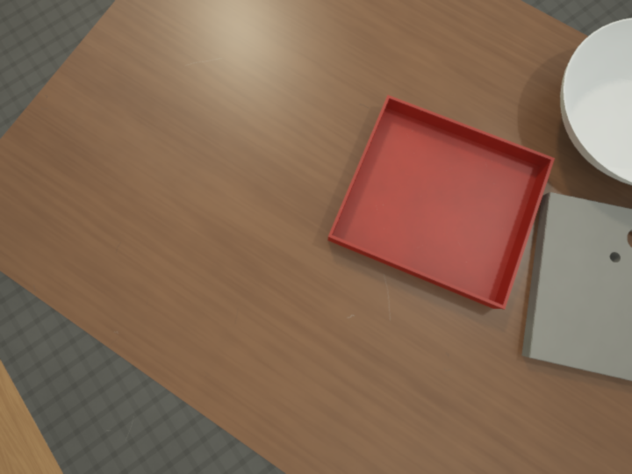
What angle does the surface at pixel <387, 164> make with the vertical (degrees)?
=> 90
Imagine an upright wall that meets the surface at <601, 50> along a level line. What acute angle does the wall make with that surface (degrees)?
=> 40
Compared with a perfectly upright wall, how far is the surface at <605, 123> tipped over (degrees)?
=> 90
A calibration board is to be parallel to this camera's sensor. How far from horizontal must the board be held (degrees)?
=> 10
